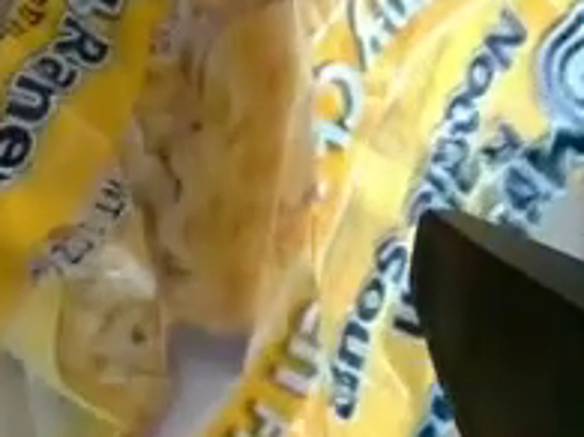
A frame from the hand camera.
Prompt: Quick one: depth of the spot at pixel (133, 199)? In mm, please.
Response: The spot at pixel (133, 199) sits about 131 mm away.

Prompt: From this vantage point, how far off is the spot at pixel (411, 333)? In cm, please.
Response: Maybe 15.8 cm.

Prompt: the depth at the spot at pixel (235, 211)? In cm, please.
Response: It's 12.8 cm away.

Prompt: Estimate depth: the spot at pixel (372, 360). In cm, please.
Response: 15.2 cm or so.

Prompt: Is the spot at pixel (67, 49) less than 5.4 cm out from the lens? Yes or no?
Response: No

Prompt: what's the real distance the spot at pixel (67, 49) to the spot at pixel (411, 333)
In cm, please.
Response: Approximately 6.8 cm.

